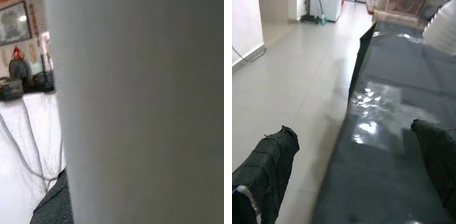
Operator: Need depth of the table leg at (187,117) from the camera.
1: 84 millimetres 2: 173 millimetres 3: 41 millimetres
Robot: 3
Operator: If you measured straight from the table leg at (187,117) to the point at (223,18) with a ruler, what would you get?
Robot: 14 millimetres
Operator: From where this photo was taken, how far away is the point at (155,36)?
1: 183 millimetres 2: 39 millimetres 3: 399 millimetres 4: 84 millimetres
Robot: 2
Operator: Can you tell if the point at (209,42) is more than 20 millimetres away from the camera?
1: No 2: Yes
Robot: 2
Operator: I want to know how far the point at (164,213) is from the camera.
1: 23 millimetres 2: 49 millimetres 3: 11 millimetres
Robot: 2
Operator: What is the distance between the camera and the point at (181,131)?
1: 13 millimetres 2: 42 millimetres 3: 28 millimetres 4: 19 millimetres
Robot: 2
